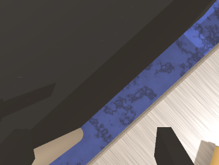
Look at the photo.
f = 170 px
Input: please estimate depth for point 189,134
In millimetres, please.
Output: 177 mm
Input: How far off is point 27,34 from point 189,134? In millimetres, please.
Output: 176 mm
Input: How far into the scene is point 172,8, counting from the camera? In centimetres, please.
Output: 33 cm
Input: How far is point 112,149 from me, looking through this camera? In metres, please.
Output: 0.18 m
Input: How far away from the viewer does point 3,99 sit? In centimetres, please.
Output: 16 cm
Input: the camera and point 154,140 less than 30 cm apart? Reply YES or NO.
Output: YES
